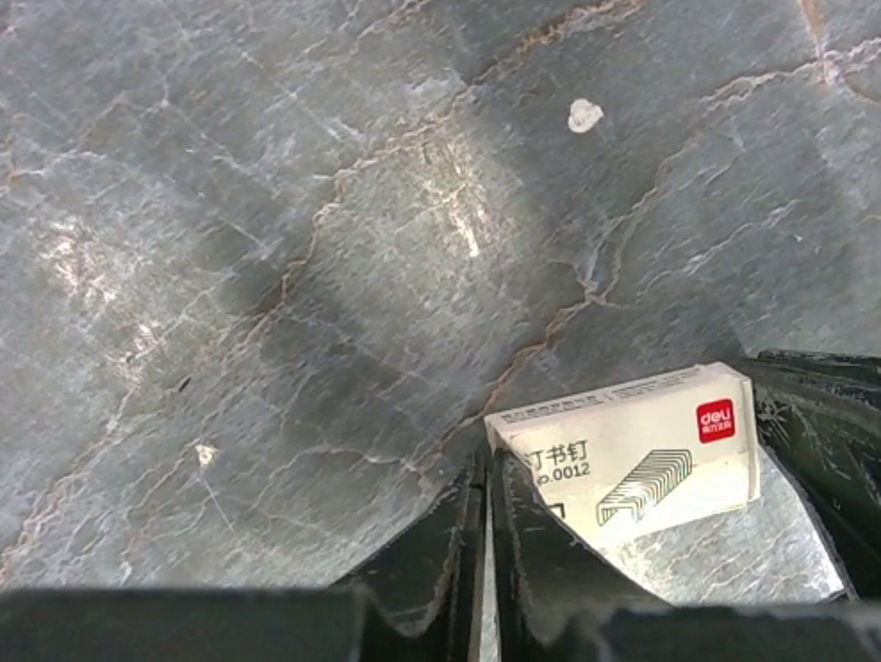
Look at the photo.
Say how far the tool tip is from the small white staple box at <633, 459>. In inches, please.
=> 1.2 in
